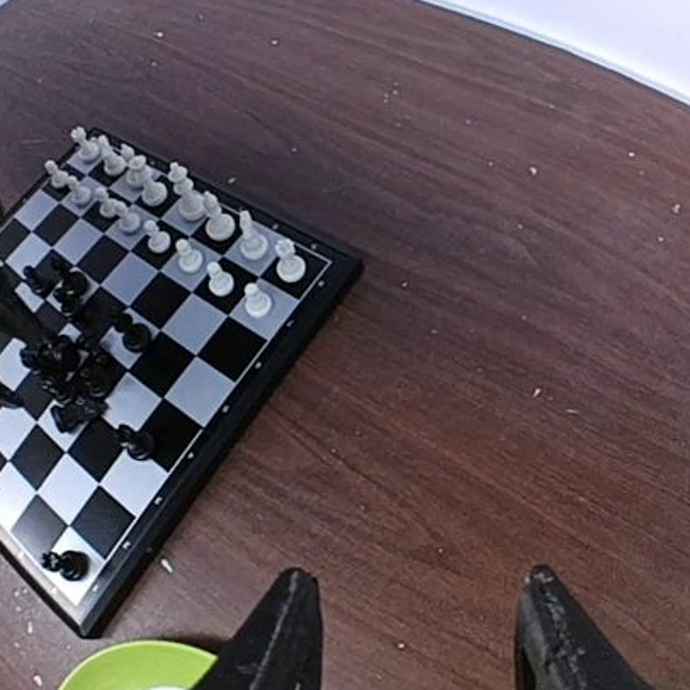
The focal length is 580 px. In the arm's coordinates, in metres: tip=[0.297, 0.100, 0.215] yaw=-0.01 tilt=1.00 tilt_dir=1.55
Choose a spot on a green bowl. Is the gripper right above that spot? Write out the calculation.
Green bowl: at (128, 670)
Where the gripper would land: (412, 612)
Error right in the image ≈ -0.149 m
Error up in the image ≈ -0.045 m
Image right, in the arm's axes = (cos(yaw), sin(yaw)) = (cos(-0.01), sin(-0.01)) = (1.000, -0.010)
Image up, in the arm's axes = (-sin(yaw), cos(yaw)) = (0.010, 1.000)
Move = error right × image right + error up × image up = -0.149 × (1.000, -0.010) + (-0.045) × (0.010, 1.000) = (-0.149, -0.044) m
Target = tip + move = (0.297, 0.100) + (-0.149, -0.044) = (0.148, 0.056) m
Distance to move = √((-0.149)² + (-0.044)²) = 0.155 m
Lined up (within 0.02 m)? 0.155 ≥ 0.02, so no
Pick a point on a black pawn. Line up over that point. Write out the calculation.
Black pawn: at (70, 565)
Where the gripper would land: (412, 612)
Error right in the image ≈ -0.182 m
Error up in the image ≈ 0.007 m
Image right, in the arm's axes = (cos(yaw), sin(yaw)) = (cos(-0.01), sin(-0.01)) = (1.000, -0.010)
Image up, in the arm's axes = (-sin(yaw), cos(yaw)) = (0.010, 1.000)
Move = error right × image right + error up × image up = -0.182 × (1.000, -0.010) + 0.007 × (0.010, 1.000) = (-0.182, 0.009) m
Target = tip + move = (0.297, 0.100) + (-0.182, 0.009) = (0.115, 0.109) m
Distance to move = √((-0.182)² + 0.009²) = 0.182 m
Lined up already (within 0.02 m)? 0.182 ≥ 0.02, so no
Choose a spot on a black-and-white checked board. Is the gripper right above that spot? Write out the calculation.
Black-and-white checked board: at (45, 488)
Where the gripper would land: (412, 612)
Error right in the image ≈ -0.213 m
Error up in the image ≈ 0.050 m
Image right, in the arm's axes = (cos(yaw), sin(yaw)) = (cos(-0.01), sin(-0.01)) = (1.000, -0.010)
Image up, in the arm's axes = (-sin(yaw), cos(yaw)) = (0.010, 1.000)
Move = error right × image right + error up × image up = -0.213 × (1.000, -0.010) + 0.050 × (0.010, 1.000) = (-0.212, 0.052) m
Target = tip + move = (0.297, 0.100) + (-0.212, 0.052) = (0.085, 0.152) m
Distance to move = √((-0.212)² + 0.052²) = 0.218 m
Lined up (within 0.02 m)? 0.218 ≥ 0.02, so no
